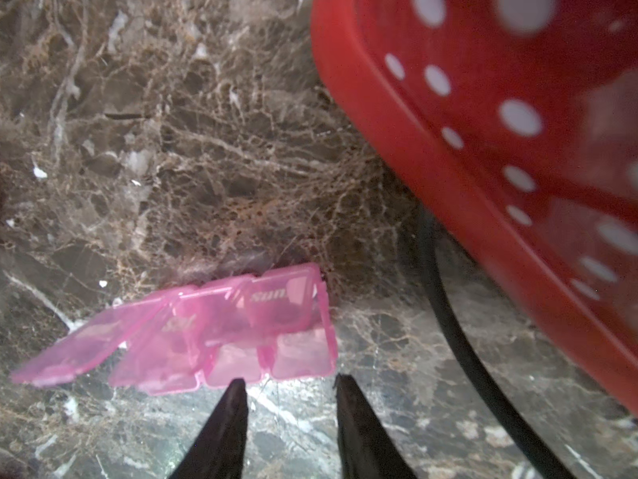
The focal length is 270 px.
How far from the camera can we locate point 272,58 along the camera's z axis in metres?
0.104

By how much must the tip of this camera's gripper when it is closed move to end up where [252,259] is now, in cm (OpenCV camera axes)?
(-2.2, -4.1, 2.5)

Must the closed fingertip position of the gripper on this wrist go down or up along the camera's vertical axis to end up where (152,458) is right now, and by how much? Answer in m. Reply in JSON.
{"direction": "down", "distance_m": 0.065}

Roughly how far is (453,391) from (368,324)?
0.160 ft

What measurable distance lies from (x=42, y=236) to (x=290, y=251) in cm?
12.6

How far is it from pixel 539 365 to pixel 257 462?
142 mm

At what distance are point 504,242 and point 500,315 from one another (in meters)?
0.055

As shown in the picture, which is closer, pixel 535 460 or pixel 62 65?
pixel 535 460

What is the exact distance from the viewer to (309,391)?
132mm

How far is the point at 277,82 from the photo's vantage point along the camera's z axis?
106mm

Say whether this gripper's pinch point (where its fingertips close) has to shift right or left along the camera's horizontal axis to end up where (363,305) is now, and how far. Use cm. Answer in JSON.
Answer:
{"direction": "right", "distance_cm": 2.8}

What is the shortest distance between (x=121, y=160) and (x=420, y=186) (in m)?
0.126

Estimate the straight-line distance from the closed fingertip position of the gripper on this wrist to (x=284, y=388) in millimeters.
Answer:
42

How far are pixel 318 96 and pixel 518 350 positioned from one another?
131 mm

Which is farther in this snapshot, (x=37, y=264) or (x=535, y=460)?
(x=37, y=264)

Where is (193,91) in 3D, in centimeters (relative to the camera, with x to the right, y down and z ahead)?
(-5.3, -5.8, 10.7)

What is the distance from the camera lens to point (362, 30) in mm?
67

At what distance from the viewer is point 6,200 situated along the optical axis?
117 mm

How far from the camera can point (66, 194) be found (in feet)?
0.380

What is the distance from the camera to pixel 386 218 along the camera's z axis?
0.115 metres

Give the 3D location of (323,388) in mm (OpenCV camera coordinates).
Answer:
(2, 67, 131)

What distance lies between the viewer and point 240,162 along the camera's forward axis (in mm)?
112

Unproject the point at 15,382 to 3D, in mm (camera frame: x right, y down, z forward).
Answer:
(-174, 76, 136)

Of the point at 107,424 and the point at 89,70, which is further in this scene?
the point at 107,424

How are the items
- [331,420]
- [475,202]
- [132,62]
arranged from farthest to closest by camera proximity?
[331,420] → [132,62] → [475,202]

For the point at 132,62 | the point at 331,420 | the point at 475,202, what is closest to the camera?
the point at 475,202

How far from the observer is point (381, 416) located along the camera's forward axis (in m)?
0.133
